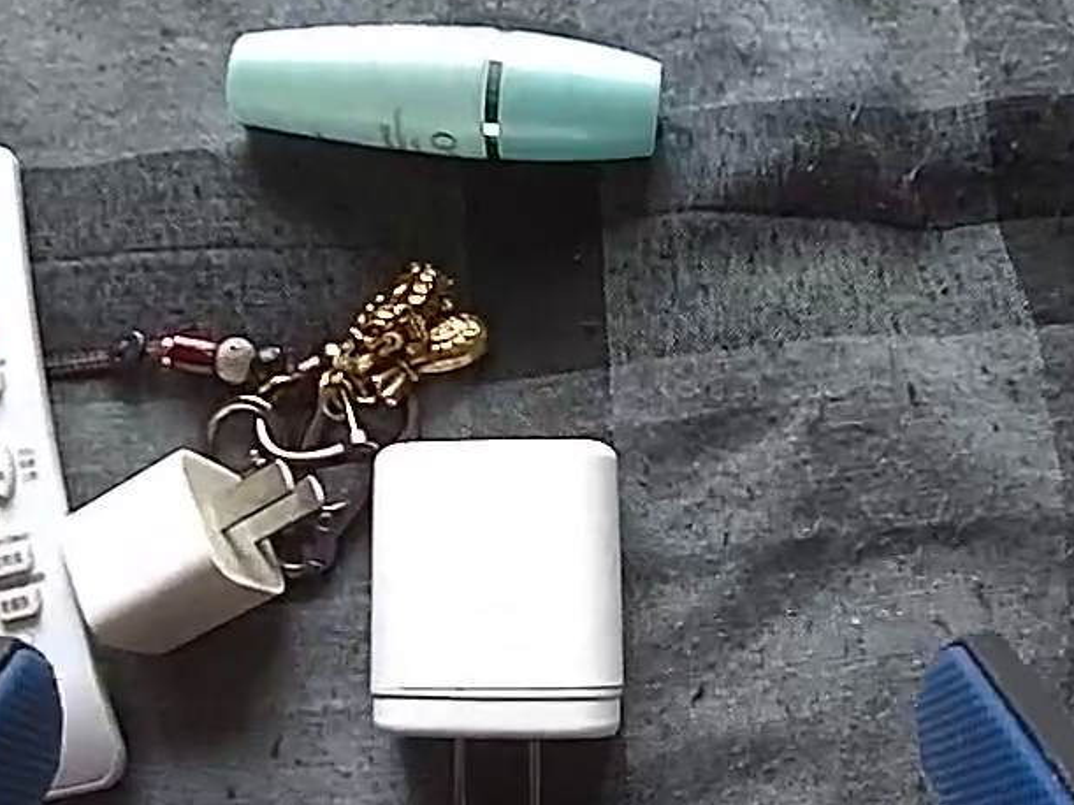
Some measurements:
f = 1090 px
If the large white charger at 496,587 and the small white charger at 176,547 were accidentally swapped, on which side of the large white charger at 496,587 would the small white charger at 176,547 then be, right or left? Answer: right
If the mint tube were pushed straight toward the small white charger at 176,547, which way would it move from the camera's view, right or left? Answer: left
